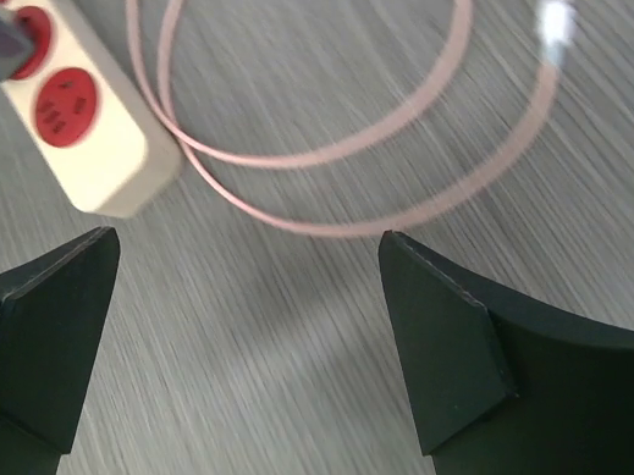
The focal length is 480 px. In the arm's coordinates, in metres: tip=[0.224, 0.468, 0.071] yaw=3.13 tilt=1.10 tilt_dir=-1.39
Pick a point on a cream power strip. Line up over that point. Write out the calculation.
Cream power strip: pixel (110, 154)
Where the gripper would land: (292, 250)
Offset right in the picture ≈ -0.070 m
Offset up in the picture ≈ 0.039 m
Picture right, in the arm's axes = (cos(yaw), sin(yaw)) = (cos(3.13), sin(3.13)) = (-1.000, 0.012)
Picture up, in the arm's axes = (-sin(yaw), cos(yaw)) = (-0.012, -1.000)
Move = offset right · picture right + offset up · picture up = -0.070 · (-1.000, 0.012) + 0.039 · (-0.012, -1.000) = (0.070, -0.040) m
New position = tip + move = (0.224, 0.468) + (0.070, -0.040) = (0.294, 0.428) m
Distance to move = √(0.070² + (-0.040)²) = 0.081 m
Already lined up (within 0.02 m)? 0.081 ≥ 0.02, so no
